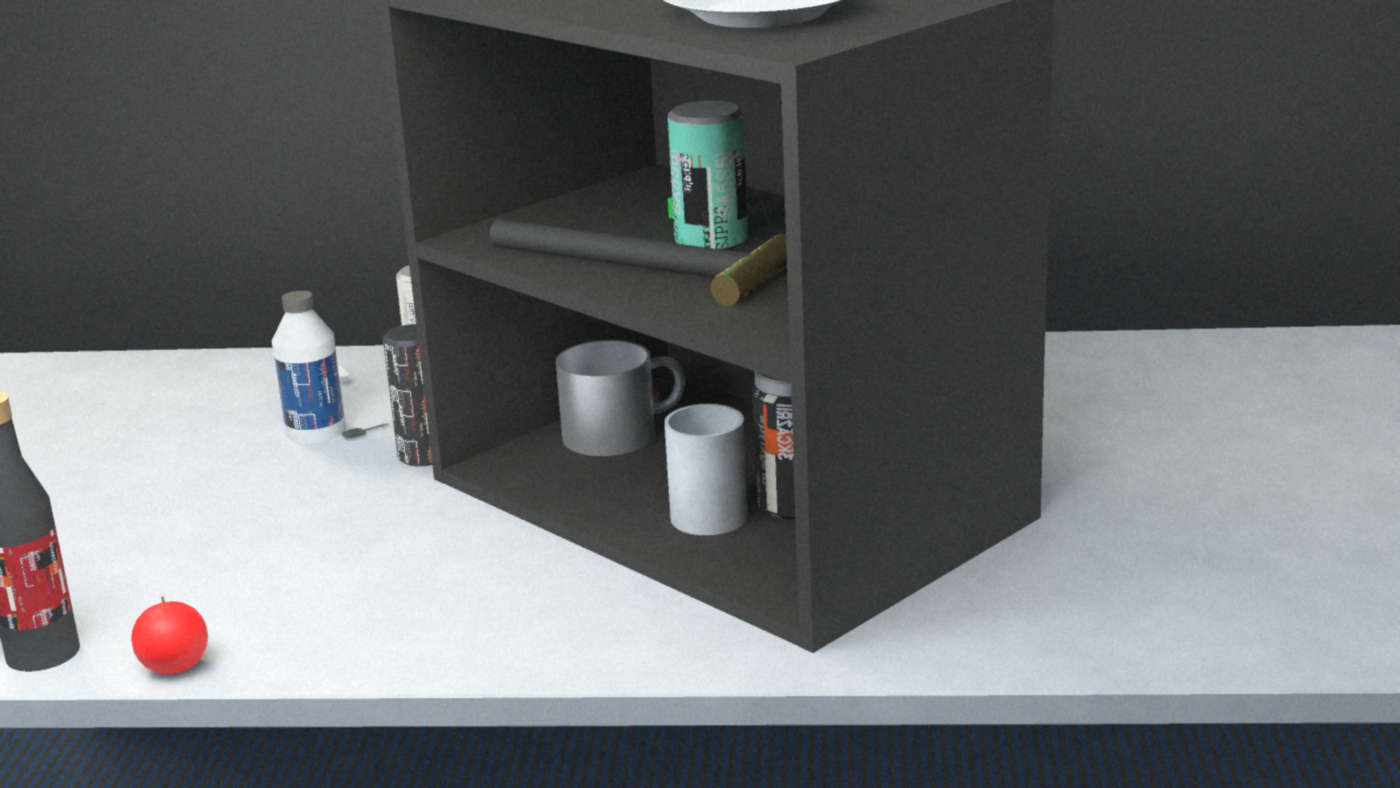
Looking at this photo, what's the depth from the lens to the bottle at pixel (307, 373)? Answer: It's 1.93 m away.
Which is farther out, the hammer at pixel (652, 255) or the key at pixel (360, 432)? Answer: Looks like the key.
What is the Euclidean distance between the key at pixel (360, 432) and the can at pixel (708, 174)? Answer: I'd say 0.52 m.
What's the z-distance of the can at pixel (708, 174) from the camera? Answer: Close to 1.66 m.
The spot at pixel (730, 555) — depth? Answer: Somewhere near 1.66 m.
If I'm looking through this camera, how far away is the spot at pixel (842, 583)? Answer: The camera is 1.54 m from the spot at pixel (842, 583).
